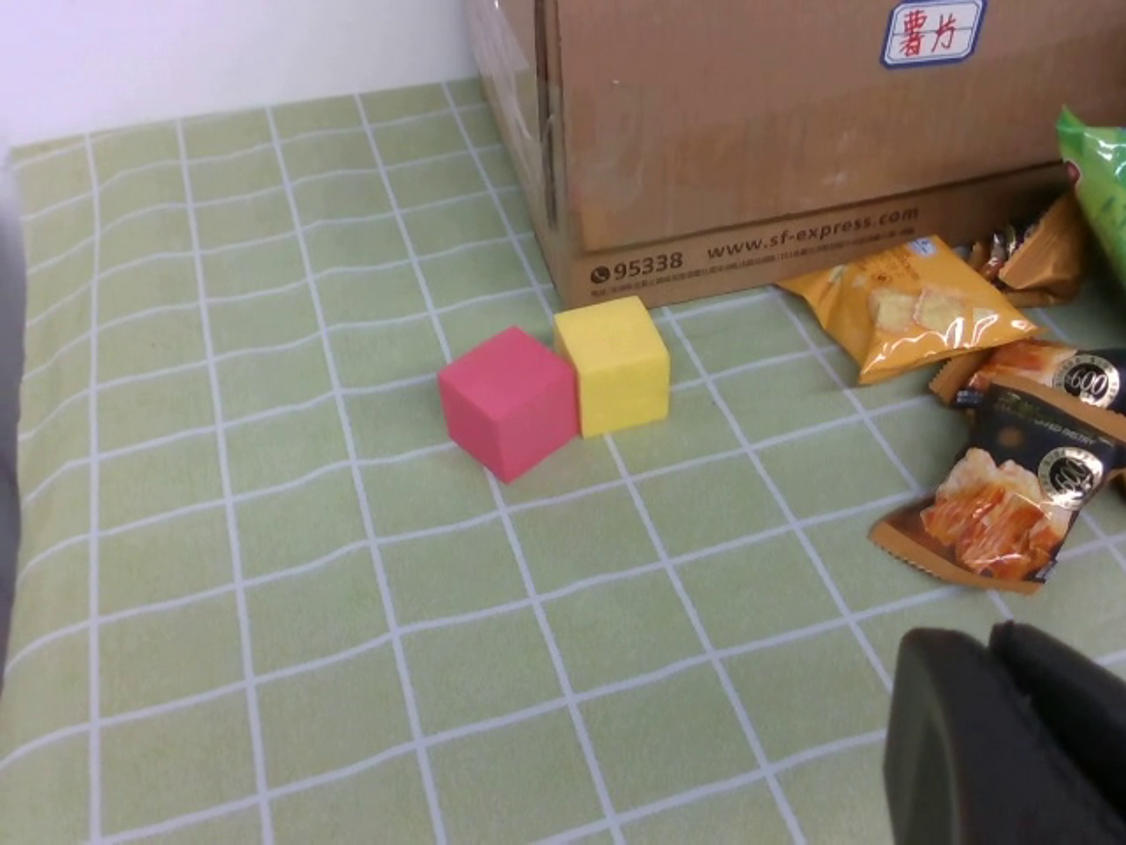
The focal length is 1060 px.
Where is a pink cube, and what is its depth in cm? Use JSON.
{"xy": [511, 395], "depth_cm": 39.0}
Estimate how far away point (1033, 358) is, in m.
0.41
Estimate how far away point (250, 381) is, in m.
0.46
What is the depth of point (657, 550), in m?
0.39
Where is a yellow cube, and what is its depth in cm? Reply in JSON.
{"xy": [611, 344], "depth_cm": 40.7}
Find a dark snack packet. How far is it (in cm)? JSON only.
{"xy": [1042, 449], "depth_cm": 37.1}
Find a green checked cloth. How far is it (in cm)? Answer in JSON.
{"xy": [294, 629], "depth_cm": 36.9}
